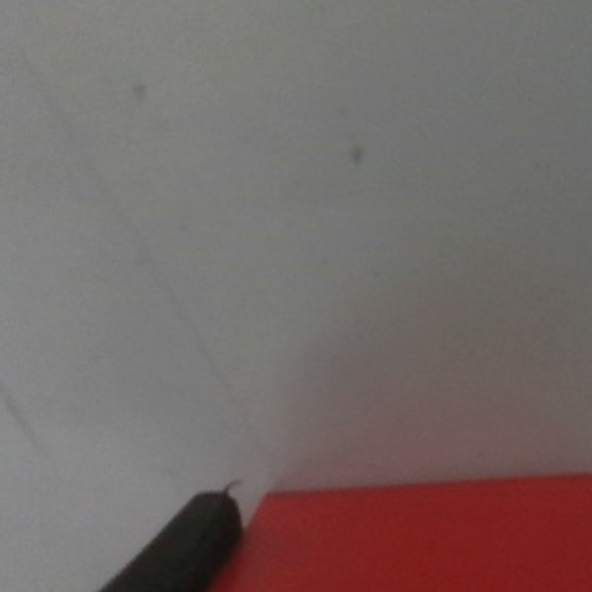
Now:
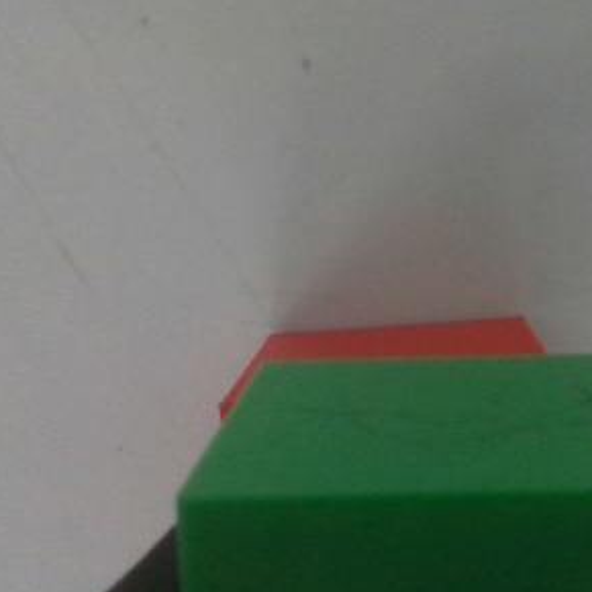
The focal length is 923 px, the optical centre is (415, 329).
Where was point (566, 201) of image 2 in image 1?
out of view
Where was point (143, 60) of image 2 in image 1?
[140, 143]
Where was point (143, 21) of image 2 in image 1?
[142, 93]
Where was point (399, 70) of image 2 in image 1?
[470, 166]
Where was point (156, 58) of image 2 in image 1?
[156, 141]
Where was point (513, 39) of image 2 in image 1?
out of view
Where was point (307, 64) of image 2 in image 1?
[353, 155]
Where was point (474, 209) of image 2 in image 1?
[560, 343]
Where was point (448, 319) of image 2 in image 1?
[522, 483]
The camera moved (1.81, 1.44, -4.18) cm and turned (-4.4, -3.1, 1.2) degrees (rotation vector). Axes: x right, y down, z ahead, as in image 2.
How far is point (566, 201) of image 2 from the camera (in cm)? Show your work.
In image 1: out of view, so can't triangulate
Depth ≈ 18.2 cm
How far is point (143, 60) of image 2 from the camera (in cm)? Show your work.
In image 1: (140, 143)
Lens distortion: small
Without the rotation = (140, 143) rotated by (4.4, 3.1, -1.2) degrees = (185, 77)
Parallax in x = 185 - 143 = 42 px
Pixels from centre = 185 - 415 = -230 px
Depth = (focal length × move right - pixels from centre × move ahead) / parallax = (923 × 1.81 - (-230) × (-4.18)) / 42 = (1670.63 - 961.4) / 42 = 709.23 / 42 = 16.9 cm
